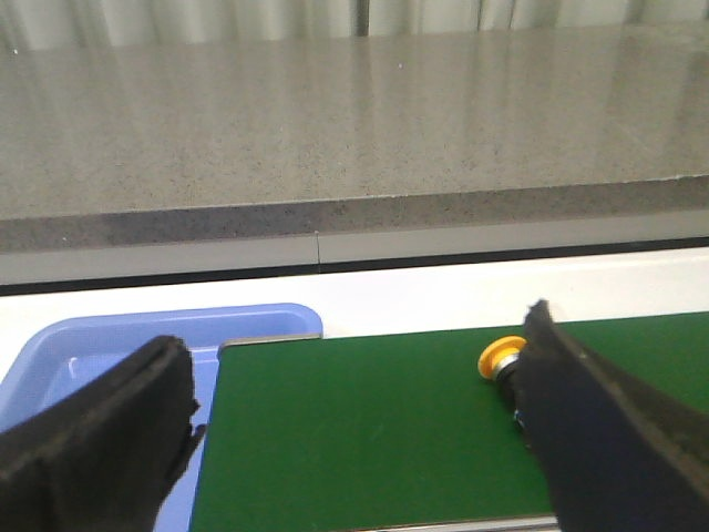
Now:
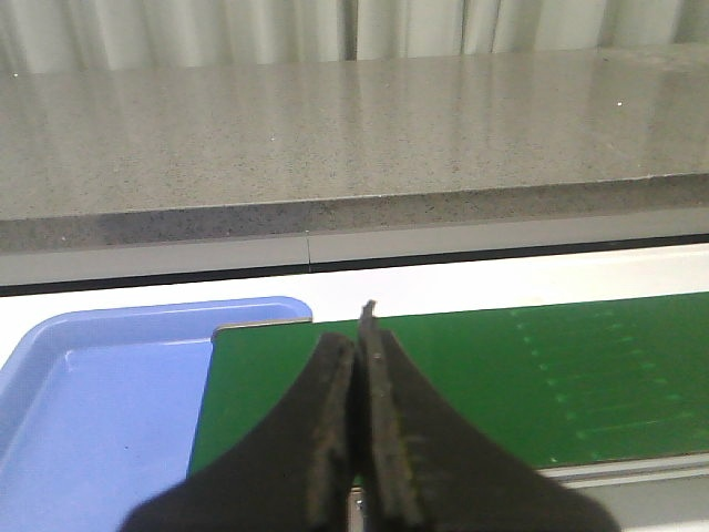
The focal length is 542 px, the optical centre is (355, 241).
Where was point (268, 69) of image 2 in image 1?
[275, 46]
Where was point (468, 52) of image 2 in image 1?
[485, 28]
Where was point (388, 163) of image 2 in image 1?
[401, 158]
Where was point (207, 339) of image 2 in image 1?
[215, 351]
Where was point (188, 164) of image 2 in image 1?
[193, 157]
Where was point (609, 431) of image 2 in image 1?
hidden
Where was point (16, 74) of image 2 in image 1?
[15, 51]
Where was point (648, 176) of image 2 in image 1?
[677, 176]
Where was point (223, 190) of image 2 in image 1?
[229, 187]
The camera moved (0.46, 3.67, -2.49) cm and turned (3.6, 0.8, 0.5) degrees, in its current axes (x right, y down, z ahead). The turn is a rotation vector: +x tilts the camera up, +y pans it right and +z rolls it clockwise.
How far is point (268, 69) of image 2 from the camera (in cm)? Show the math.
Match in image 1: (275, 46)
Lens distortion: small
With the camera's turn undone = (275, 46) rotated by (-3.6, -0.8, -0.5) degrees = (267, 84)
Shift in y = 84 - 69 = 15 px
Pixels from centre = 84 - 241 = -157 px
Depth = (focal length * move down - pixels from centre * move ahead) / shift = (542 * 3.67 - (-157) * (-2.49)) / 15 = (1989.14 - 390.93) / 15 = 1598.21 / 15 = 106.5 cm
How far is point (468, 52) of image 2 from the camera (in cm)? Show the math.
Match in image 1: (485, 28)
Lens distortion: small
With the camera's turn undone = (485, 28) rotated by (-3.6, -0.8, -0.5) degrees = (473, 66)
Shift in y = 66 - 52 = 14 px
Pixels from centre = 66 - 241 = -175 px
Depth = (focal length * move down - pixels from centre * move ahead) / shift = (542 * 3.67 - (-175) * (-2.49)) / 14 = (1989.14 - 435.75) / 14 = 1553.39 / 14 = 111.0 cm
